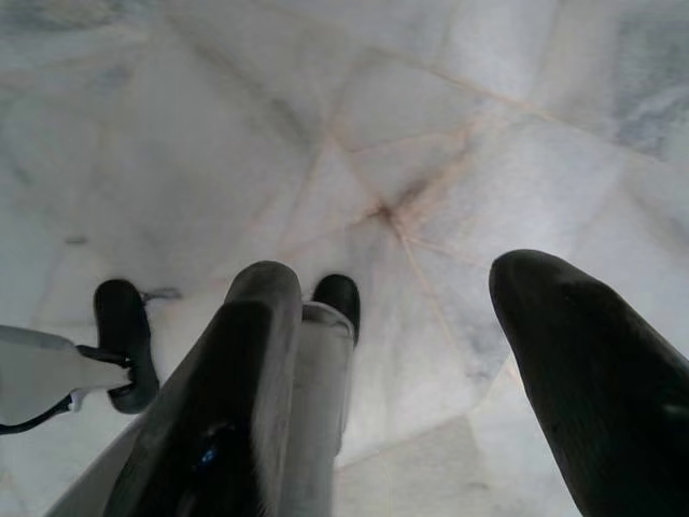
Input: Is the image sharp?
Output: No, the image looks somewhat soft and blurry.
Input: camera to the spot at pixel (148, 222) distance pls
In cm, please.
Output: 65.4 centimeters
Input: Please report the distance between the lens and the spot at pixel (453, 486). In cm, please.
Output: 63.5 centimeters
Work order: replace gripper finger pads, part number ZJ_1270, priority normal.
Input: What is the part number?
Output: The part number is ZJ_1270.
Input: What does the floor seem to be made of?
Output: Polished marble or similar stone
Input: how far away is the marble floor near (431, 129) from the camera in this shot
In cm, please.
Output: 63.4 centimeters
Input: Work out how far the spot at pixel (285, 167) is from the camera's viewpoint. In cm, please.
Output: 64.2 centimeters
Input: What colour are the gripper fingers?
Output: The gripper fingers are black.
